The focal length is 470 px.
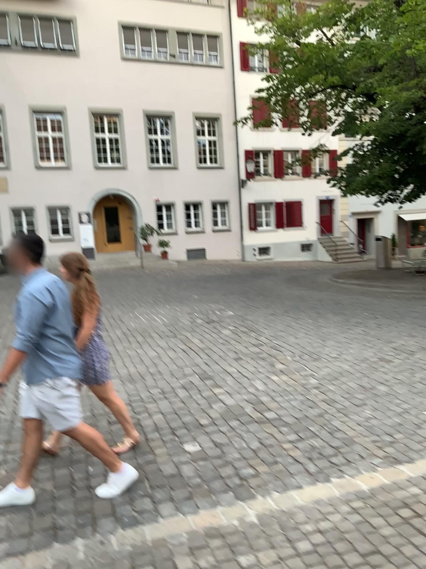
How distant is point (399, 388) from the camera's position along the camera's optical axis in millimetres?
4918

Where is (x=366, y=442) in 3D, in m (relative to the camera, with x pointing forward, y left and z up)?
(3.84, -1.23, -1.29)

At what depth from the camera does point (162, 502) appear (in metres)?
3.14

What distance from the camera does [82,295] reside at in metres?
3.58

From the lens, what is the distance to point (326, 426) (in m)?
4.13

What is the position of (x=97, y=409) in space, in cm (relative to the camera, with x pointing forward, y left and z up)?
(462, 113, -123)

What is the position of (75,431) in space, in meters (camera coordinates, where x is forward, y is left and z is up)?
(3.17, 0.93, -0.99)

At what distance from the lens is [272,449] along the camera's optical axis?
378cm

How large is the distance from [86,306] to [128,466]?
122 cm

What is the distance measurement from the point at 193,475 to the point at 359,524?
3.90 ft

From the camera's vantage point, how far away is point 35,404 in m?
3.06

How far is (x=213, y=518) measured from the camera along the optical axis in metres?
2.95

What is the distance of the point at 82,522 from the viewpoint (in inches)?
116

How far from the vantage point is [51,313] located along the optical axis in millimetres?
2877

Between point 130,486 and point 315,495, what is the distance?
1.25 meters
